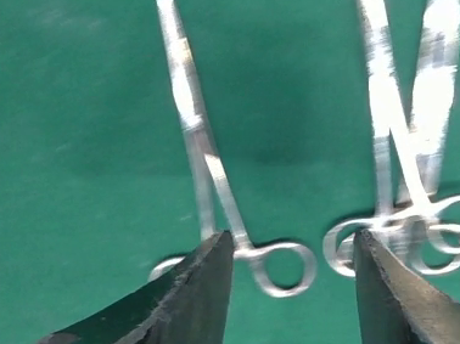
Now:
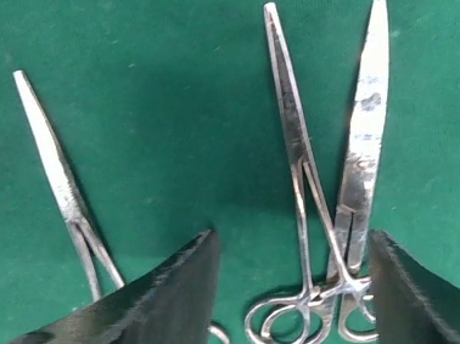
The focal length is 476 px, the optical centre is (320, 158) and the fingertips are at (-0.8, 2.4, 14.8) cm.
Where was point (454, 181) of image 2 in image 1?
out of view
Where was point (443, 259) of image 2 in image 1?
out of view
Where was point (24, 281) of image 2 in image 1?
[151, 186]
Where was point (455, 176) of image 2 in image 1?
out of view
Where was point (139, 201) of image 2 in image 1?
[249, 115]
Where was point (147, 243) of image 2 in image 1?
[254, 155]
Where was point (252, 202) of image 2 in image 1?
[342, 121]
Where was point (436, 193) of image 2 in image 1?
out of view
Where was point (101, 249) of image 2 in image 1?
[213, 161]
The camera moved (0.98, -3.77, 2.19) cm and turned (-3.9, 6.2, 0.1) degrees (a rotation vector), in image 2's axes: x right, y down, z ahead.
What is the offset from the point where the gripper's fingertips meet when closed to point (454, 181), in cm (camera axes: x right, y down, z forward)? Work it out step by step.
In image 1: out of view, so can't triangulate
Depth by eye ≈ 16.0 cm
Right of the camera = (x − centre x) × depth / focal length = (454 − 320) × 16.0 / 476 = 4.5 cm
Down from the camera = (y − centre y) × depth / focal length = (181 − 158) × 16.0 / 476 = 0.8 cm
Offset = (right, down, depth) − fingertips = (4.5, 0.8, 16.0) − (-0.8, 2.4, 14.8) = (5.3, -1.6, 1.2) cm
Between the fingers? no
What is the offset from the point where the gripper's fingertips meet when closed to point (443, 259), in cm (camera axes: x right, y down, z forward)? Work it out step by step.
In image 1: out of view, so can't triangulate
Depth by eye ≈ 17.9 cm
Right of the camera = (x − centre x) × depth / focal length = (443 − 320) × 17.9 / 476 = 4.6 cm
Down from the camera = (y − centre y) × depth / focal length = (259 − 158) × 17.9 / 476 = 3.8 cm
Offset = (right, down, depth) − fingertips = (4.6, 3.8, 17.9) − (-0.8, 2.4, 14.8) = (5.4, 1.4, 3.1) cm
Between the fingers? no
